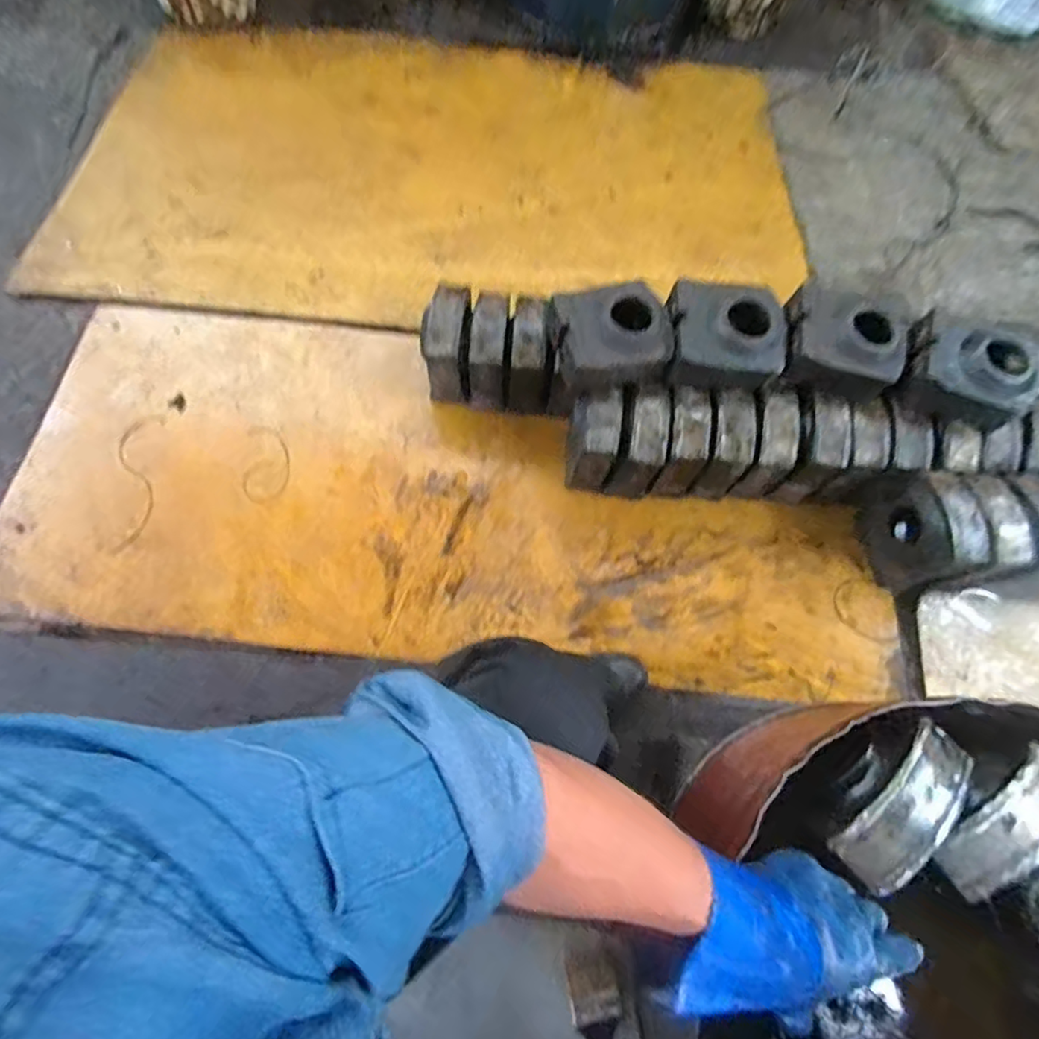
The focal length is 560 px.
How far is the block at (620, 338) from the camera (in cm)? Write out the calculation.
Edge pixels: (557, 348), (672, 328)
Real span ~ 19.6 cm
Apparent span = sqrt((672 - 557)**2 + (348 - 328)**2) = 117 px
Depth = focal length * real span / apparent span = 560 * 19.6 / 117 = 93.8 cm
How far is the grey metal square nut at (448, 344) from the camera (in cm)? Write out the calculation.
Edge pixels: (446, 286), (441, 402)
Real span ~ 22.3 cm
Apparent span = sqrt((446 - 441)**2 + (402 - 286)**2) = 116 px
Depth = focal length * real span / apparent span = 560 * 22.3 / 116 = 107.7 cm
